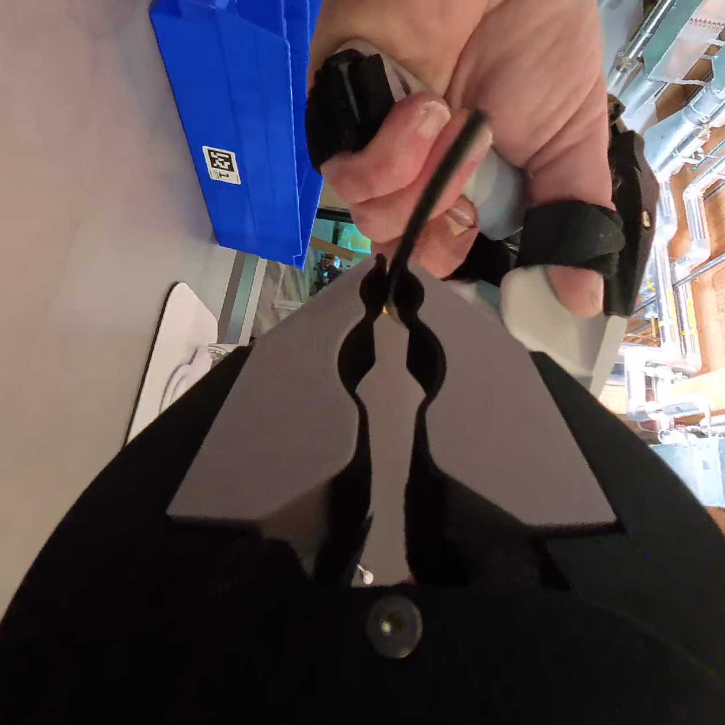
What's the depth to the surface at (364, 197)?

14.5 cm

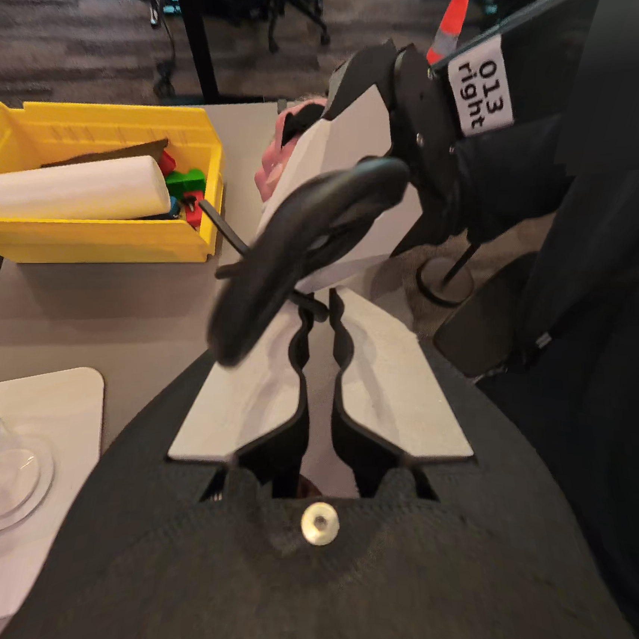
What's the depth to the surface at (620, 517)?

26.5 cm

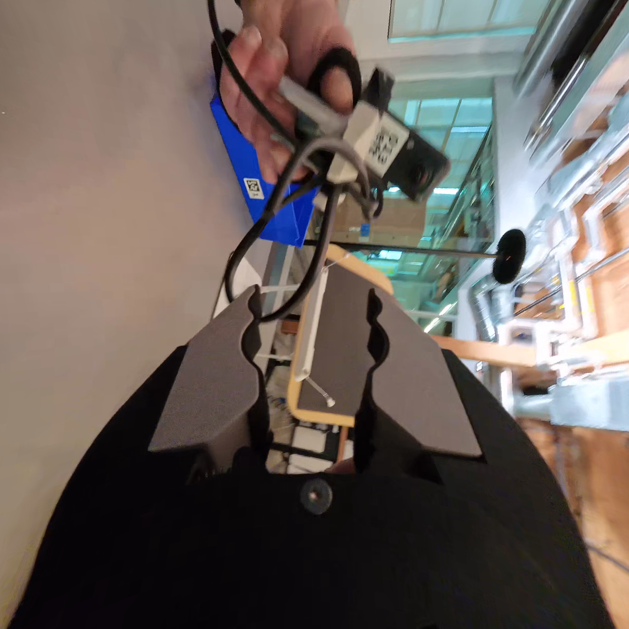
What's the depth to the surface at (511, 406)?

276.9 cm

